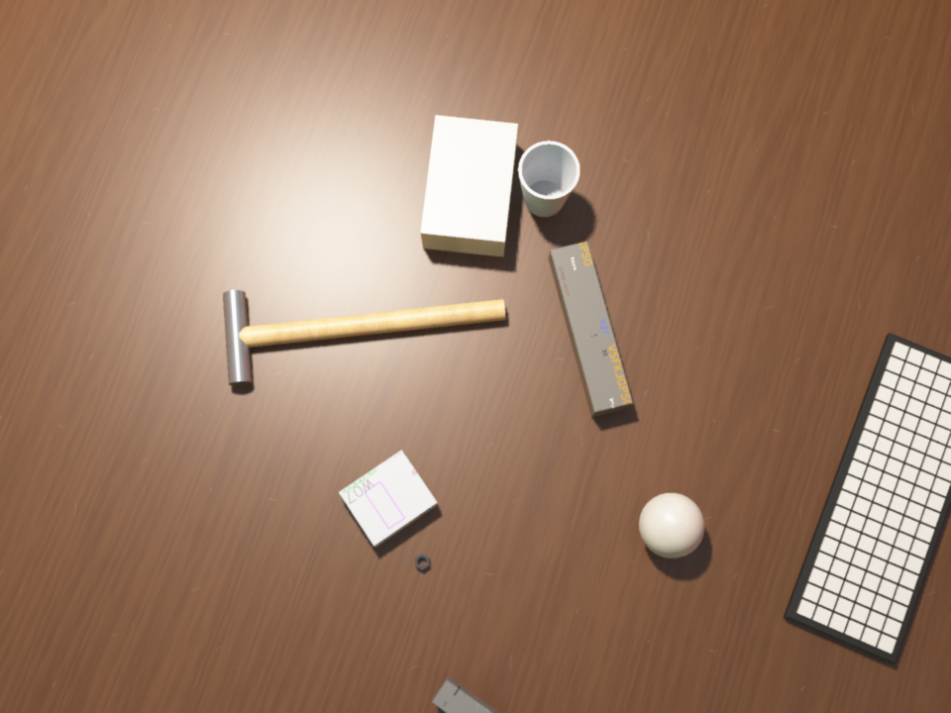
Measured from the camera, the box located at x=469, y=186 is 1.3 metres away.
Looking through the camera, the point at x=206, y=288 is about 1.4 metres away.
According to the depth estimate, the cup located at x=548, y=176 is 1.4 metres from the camera.
